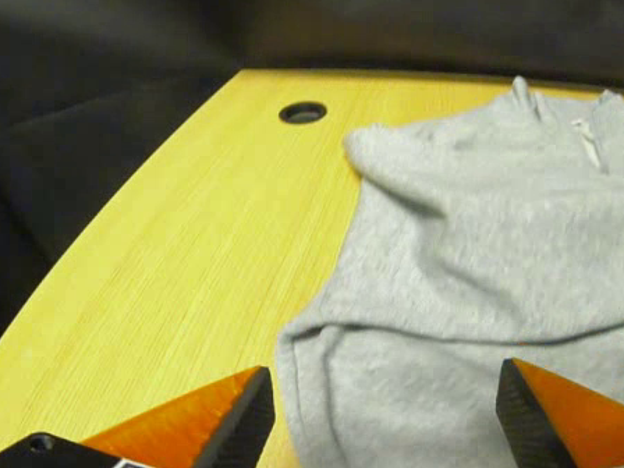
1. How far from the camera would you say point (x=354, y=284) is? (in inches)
approx. 10.4 inches
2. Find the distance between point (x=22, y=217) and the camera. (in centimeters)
approx. 64.7 centimeters
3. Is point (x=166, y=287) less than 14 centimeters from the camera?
no
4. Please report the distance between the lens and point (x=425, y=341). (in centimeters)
approx. 23.7 centimeters
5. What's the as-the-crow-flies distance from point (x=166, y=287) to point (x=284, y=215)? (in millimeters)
approx. 111 millimeters
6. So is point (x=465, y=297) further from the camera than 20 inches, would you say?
no
